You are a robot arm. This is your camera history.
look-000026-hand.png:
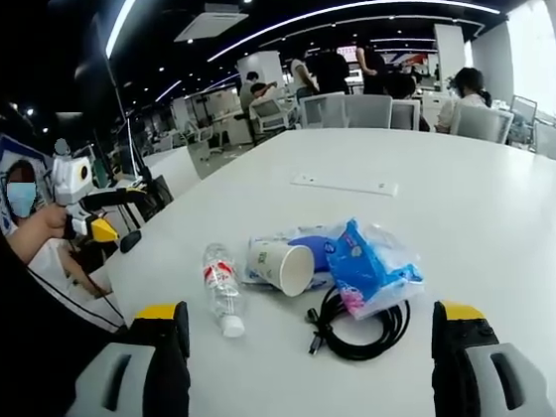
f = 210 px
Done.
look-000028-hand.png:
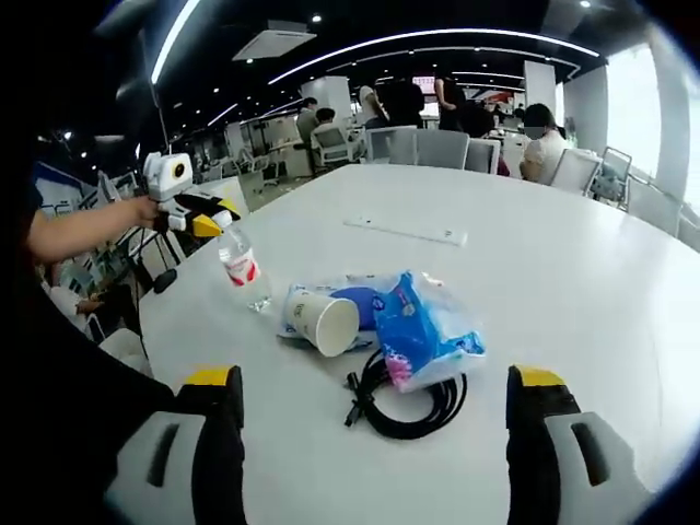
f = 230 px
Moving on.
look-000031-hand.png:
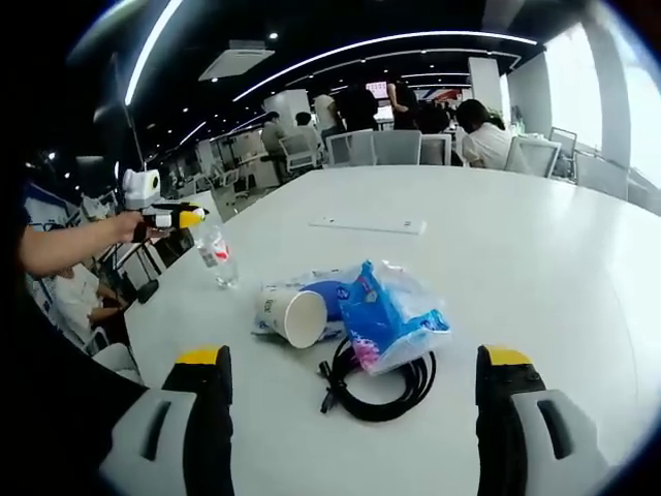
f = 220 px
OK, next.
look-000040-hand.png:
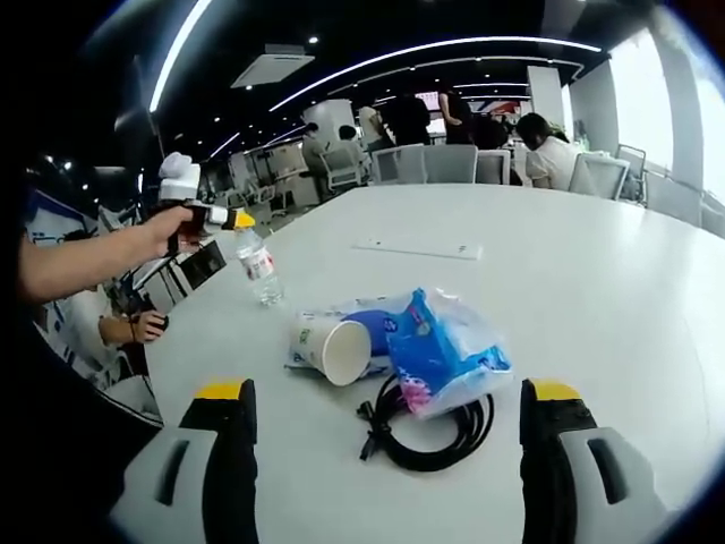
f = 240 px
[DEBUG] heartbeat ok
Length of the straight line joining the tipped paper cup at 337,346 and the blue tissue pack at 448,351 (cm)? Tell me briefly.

Somewhere around 11.2 cm.

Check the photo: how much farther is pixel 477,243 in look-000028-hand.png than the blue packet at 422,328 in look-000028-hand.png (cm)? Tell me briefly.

Just about 22.7 cm.

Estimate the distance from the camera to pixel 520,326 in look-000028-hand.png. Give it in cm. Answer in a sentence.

I'd say 27.3 cm.

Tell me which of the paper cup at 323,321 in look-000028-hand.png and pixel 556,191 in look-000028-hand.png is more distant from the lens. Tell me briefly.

Pixel 556,191 in look-000028-hand.png, I'd say.

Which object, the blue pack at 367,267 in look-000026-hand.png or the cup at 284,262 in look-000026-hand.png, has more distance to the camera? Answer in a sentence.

It's the cup.

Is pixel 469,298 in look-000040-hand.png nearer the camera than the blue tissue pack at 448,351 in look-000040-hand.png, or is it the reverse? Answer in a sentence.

The blue tissue pack at 448,351 in look-000040-hand.png is in front.

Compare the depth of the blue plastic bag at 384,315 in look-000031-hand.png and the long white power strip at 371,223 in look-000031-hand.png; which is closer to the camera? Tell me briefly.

The blue plastic bag, I think.

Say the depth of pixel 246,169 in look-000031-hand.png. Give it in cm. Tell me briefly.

Maybe 424.4 cm.

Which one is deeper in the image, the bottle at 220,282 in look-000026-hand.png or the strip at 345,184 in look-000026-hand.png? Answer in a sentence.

My answer is the strip.

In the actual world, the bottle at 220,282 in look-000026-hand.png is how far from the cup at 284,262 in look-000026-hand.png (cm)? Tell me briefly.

Just about 11.3 cm.

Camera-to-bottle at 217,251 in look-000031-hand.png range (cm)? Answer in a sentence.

It's roughly 38.3 cm from the lens.

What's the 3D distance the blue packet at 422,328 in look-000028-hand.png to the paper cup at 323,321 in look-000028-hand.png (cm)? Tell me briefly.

Best guess: 10.6 cm.

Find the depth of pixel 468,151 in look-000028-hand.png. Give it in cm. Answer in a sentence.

I'd estimate 100.7 cm.

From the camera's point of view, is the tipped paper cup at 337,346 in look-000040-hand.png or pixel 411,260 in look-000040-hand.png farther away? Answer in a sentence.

I'd go with pixel 411,260 in look-000040-hand.png.

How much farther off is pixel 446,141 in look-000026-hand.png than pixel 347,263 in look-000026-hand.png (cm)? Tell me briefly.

Roughly 38.9 cm.

